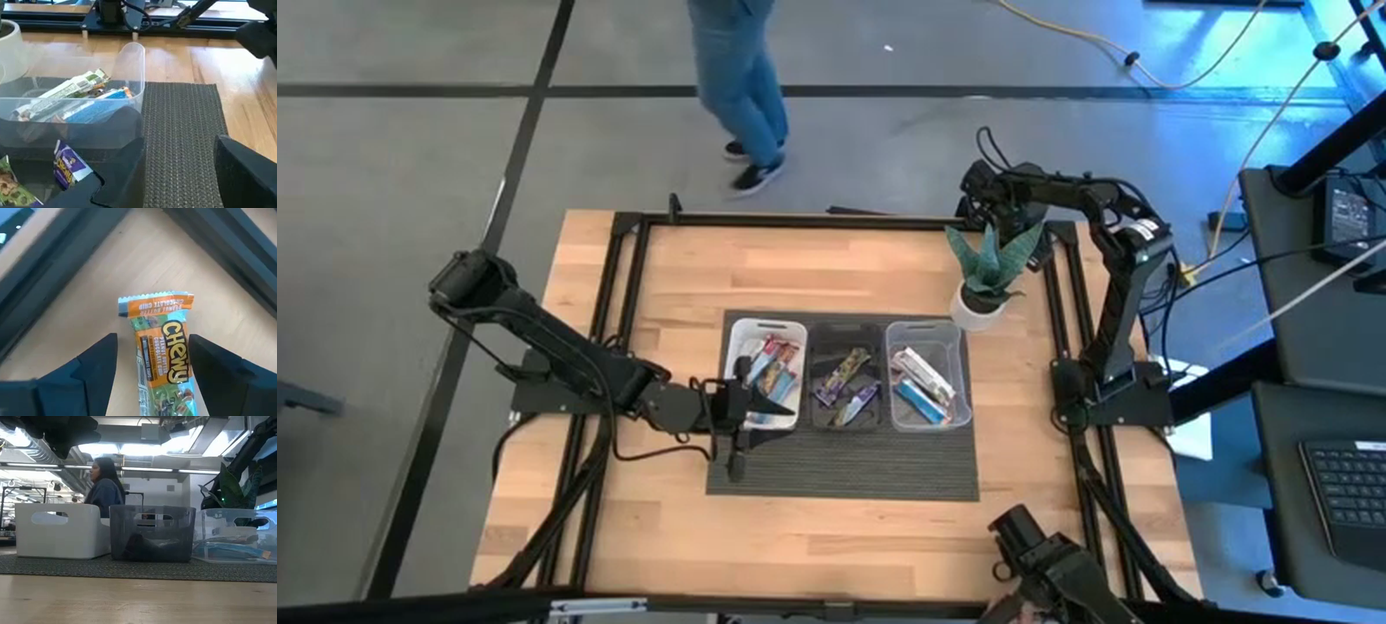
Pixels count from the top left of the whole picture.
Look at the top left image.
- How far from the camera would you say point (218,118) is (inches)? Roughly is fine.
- 16 inches
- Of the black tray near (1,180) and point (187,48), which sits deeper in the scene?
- point (187,48)
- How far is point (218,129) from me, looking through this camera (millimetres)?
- 390 millimetres
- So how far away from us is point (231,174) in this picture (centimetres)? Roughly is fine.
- 9 centimetres
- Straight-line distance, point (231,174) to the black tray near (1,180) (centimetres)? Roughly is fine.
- 27 centimetres
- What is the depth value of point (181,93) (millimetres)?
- 459 millimetres
